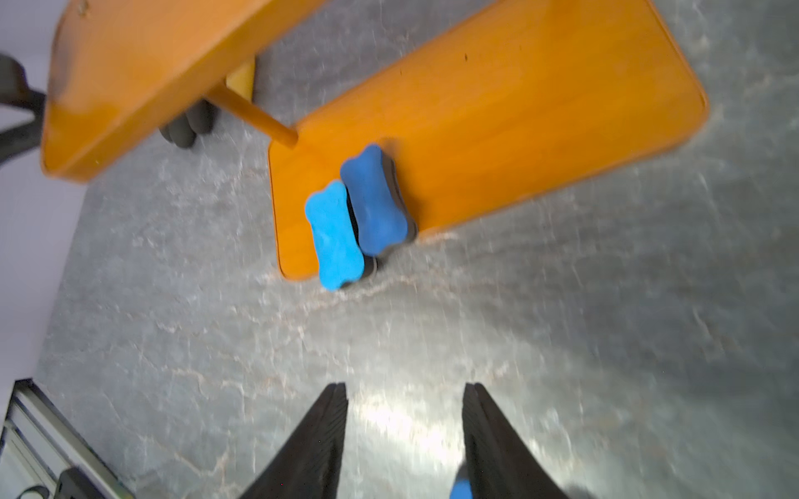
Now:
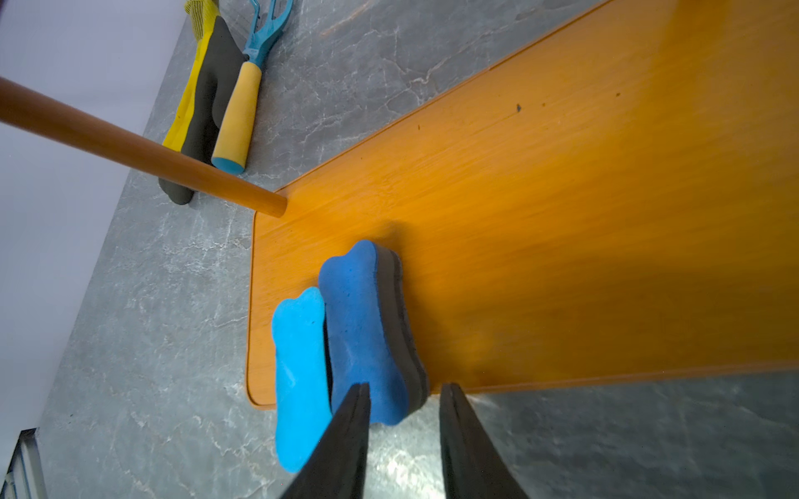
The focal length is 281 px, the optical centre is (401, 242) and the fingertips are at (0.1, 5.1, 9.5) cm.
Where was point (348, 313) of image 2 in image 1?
[365, 188]
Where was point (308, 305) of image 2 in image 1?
[334, 191]
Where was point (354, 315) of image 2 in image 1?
[369, 189]
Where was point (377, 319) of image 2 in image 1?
[386, 188]
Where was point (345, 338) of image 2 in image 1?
[364, 203]
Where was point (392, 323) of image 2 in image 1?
[394, 193]
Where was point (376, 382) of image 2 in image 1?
[388, 221]
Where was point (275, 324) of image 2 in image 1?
[308, 210]
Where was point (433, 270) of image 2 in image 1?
[416, 163]
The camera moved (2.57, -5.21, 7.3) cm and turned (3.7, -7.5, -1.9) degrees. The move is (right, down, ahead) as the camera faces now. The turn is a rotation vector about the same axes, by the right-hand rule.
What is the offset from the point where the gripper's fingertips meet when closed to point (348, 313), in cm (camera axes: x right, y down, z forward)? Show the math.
Same point in image 1: (365, 188)
Lens distortion: small, but non-square pixels can throw off triangulation
Depth ≈ 12.2 cm
Right of the camera ≈ -2.3 cm
Down from the camera ≈ 2.9 cm
From the fingertips = (right, down, depth) − fingertips = (-2.3, 2.9, 12.2) − (0.1, 5.1, 9.5) = (-2.4, -2.2, 2.7) cm
Between the fingers? no
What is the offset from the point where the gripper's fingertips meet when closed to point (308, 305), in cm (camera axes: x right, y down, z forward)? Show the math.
Same point in image 1: (334, 191)
Lens distortion: small, but non-square pixels can throw off triangulation
Depth ≈ 13.7 cm
Right of the camera ≈ -4.5 cm
Down from the camera ≈ 2.9 cm
From the fingertips = (right, down, depth) − fingertips = (-4.5, 2.9, 13.7) − (0.1, 5.1, 9.5) = (-4.6, -2.2, 4.2) cm
Between the fingers? no
